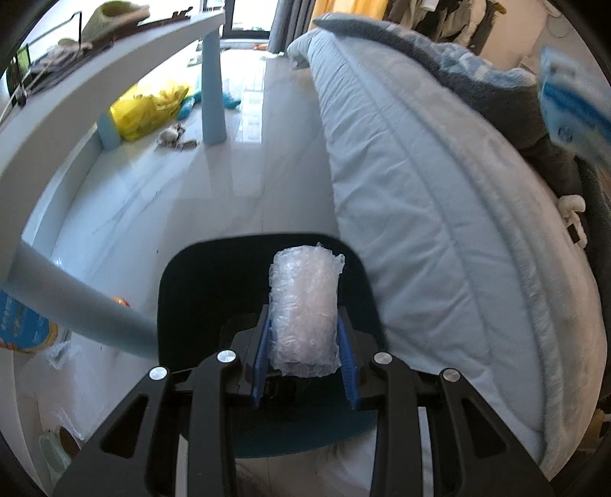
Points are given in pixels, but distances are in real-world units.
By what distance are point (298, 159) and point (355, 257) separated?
55.8cm

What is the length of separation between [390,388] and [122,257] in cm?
63.2

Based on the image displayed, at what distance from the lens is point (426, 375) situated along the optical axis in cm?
6.9

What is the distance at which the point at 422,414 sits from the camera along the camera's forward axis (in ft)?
0.468

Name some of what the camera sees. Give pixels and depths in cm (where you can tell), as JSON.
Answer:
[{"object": "bed", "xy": [439, 229], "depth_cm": 17.8}, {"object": "dark bin", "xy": [206, 298], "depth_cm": 31.4}, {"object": "tissue pack", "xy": [573, 111]}]

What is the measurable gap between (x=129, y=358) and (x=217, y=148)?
2.176 feet

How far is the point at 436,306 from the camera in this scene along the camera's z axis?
0.168 metres

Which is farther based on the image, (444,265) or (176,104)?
(176,104)

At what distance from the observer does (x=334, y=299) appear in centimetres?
11.2

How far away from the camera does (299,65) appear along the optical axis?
964 millimetres

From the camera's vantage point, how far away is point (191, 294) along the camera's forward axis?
261mm

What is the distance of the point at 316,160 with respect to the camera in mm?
728

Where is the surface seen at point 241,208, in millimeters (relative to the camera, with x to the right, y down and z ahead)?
(-163, -117, 590)

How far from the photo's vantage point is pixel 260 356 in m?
0.081

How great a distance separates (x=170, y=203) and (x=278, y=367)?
0.613 meters

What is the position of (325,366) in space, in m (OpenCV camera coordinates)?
(0.009, 0.048, 0.093)

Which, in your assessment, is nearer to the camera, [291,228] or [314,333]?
[314,333]
